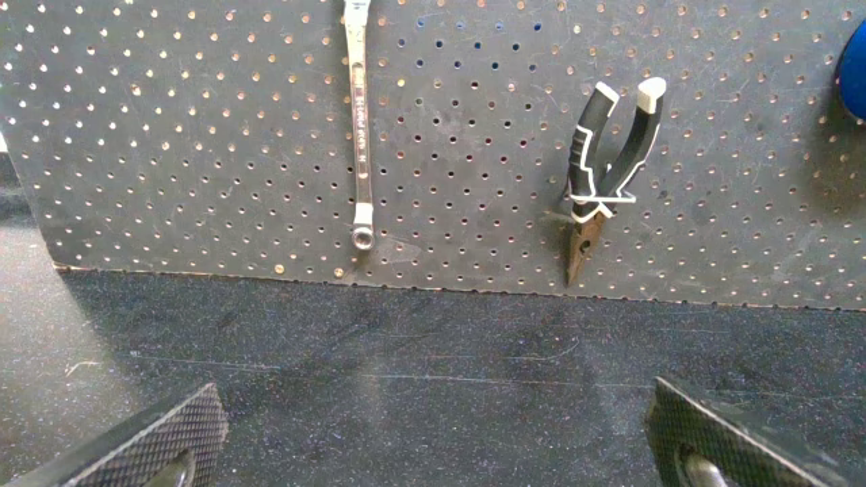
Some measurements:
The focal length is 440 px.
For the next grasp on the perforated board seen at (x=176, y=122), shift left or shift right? left
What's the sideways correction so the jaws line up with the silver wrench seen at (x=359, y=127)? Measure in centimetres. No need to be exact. left by 6 centimetres
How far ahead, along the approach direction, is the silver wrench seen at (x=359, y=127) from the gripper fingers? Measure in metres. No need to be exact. ~0.24 metres
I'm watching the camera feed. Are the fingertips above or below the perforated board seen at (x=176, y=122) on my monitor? below
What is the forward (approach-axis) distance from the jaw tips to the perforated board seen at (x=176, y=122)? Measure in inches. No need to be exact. ~10 inches
